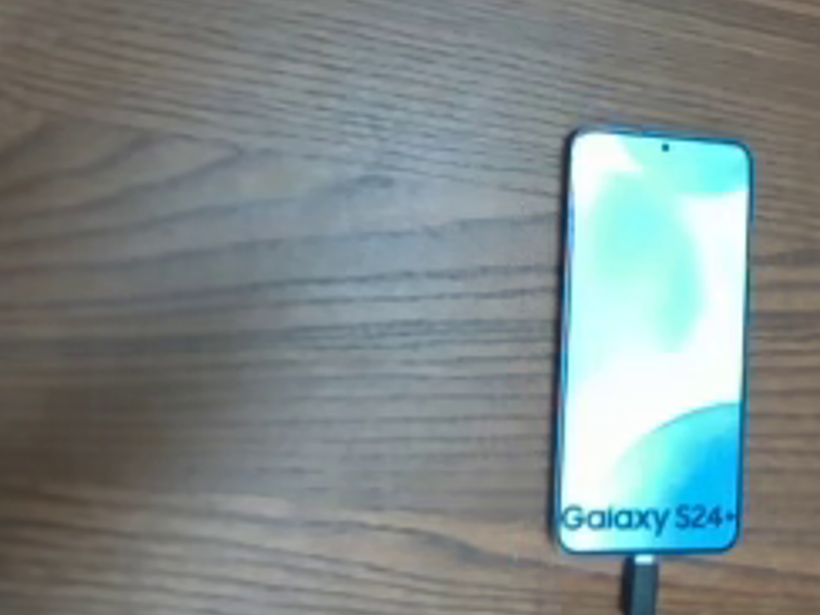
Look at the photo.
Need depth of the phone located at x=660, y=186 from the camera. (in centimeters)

The phone located at x=660, y=186 sits about 41.5 centimeters away.

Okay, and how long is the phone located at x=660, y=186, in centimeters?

Around 15.6 centimeters long.

